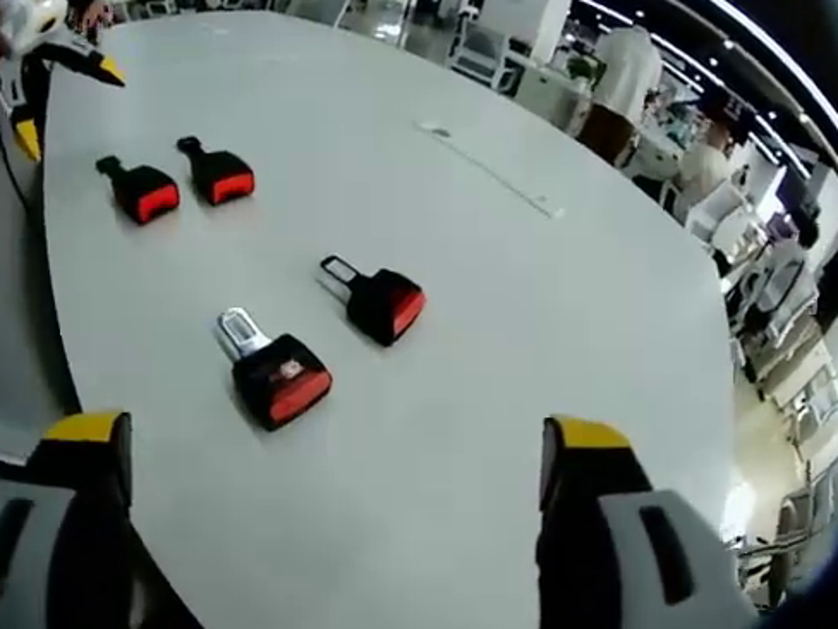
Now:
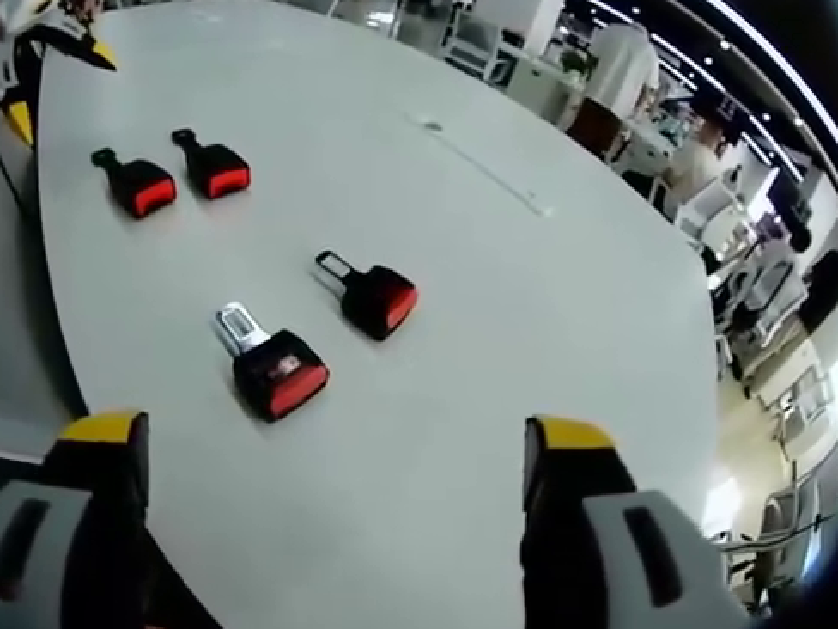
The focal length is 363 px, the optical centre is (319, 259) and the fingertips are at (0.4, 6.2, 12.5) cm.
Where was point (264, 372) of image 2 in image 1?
[265, 376]
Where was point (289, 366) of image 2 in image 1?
[291, 371]
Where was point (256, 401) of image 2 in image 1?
[257, 407]
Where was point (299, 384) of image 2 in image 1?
[302, 389]
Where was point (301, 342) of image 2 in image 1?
[303, 347]
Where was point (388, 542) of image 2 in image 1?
[397, 553]
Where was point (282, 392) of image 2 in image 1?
[284, 398]
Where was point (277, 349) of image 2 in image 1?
[278, 354]
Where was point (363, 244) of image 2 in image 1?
[368, 247]
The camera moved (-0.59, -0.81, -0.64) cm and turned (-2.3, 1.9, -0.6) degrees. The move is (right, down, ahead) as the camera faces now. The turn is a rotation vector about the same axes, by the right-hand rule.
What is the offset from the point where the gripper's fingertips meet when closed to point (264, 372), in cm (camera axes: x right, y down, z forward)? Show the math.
Match in image 1: (265, 376)
Lens distortion: small
Corrected for the turn = (265, 376) rotated by (2.3, -1.9, 0.6) degrees = (252, 360)
Disparity in x = 252 − 264 = -12 px
Pixels from centre = 252 − 319 = -67 px
Depth = (focal length × move right − pixels from centre × move ahead) ÷ disparity = (363 × (-0.59) − (-67) × (-0.64)) ÷ (-12) = (-214.17 − 42.88) ÷ (-12) = -257.05 ÷ (-12) = 21.4 cm
Right of the camera ≈ -3.4 cm
Down from the camera ≈ 6.9 cm
From the fingertips = (right, down, depth) − fingertips = (-3.4, 6.9, 21.4) − (0.4, 6.2, 12.5) = (-3.8, 0.7, 8.9) cm
Would closing now pinch that exact spot? no
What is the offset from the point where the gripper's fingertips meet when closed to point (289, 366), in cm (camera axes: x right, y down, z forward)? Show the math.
Match in image 1: (291, 371)
Lens distortion: small
Corrected for the turn = (291, 371) rotated by (2.3, -1.9, 0.6) degrees = (278, 355)
Disparity in x = 278 − 289 = -11 px
Pixels from centre = 278 − 319 = -41 px
Depth = (focal length × move right − pixels from centre × move ahead) ÷ disparity = (363 × (-0.59) − (-41) × (-0.64)) ÷ (-11) = (-214.17 − 26.24) ÷ (-11) = -240.41 ÷ (-11) = 21.9 cm
Right of the camera ≈ -1.9 cm
Down from the camera ≈ 6.7 cm
From the fingertips = (right, down, depth) − fingertips = (-1.9, 6.7, 21.9) − (0.4, 6.2, 12.5) = (-2.3, 0.5, 9.4) cm
Would closing now pinch that exact spot? no
